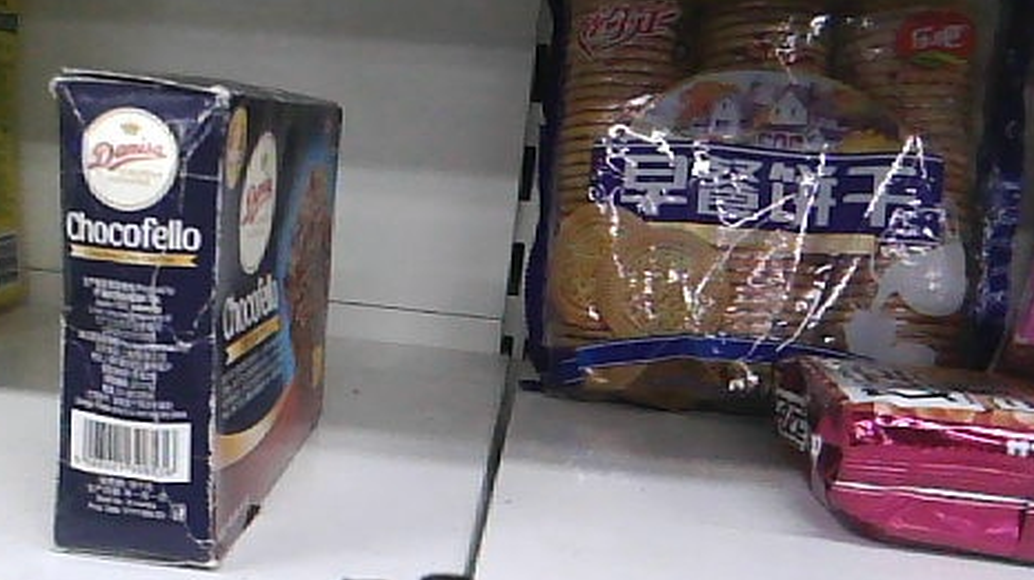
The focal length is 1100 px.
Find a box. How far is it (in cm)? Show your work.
Position in the image: (199, 181)
Edge pixels: (168, 560), (198, 81)
Apparent span = √((198 − 168)² + (560 − 81)²) = 480 px
Actual span ≈ 11.8 cm
Distance from the camera = focal length × actual span / apparent span = 1100 × 11.8 / 480 = 27.0 cm
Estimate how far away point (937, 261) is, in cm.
44.6
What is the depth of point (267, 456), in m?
0.333
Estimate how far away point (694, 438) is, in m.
0.429
